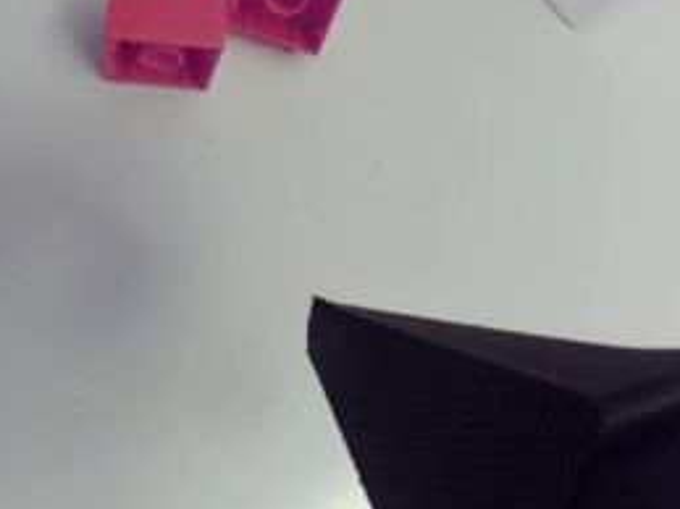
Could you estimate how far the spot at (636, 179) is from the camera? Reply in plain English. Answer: The spot at (636, 179) appears at a camera distance of 24.0 cm.
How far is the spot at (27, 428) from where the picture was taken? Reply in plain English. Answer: The z-distance from the camera to the spot at (27, 428) is 14.5 cm.
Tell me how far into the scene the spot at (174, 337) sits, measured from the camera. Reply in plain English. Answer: As far as I can tell, the spot at (174, 337) is 16.3 cm from the camera.
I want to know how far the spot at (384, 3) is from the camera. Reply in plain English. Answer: Seen from the camera, the spot at (384, 3) lies at a depth of 20.2 cm.
